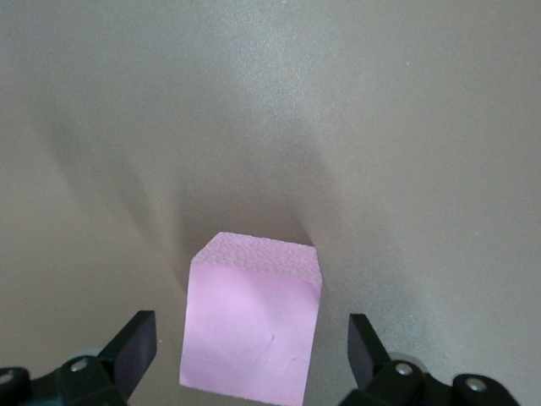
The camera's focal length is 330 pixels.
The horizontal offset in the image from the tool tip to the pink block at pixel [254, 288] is 0.2 centimeters right.
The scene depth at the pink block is 14.6 centimeters.
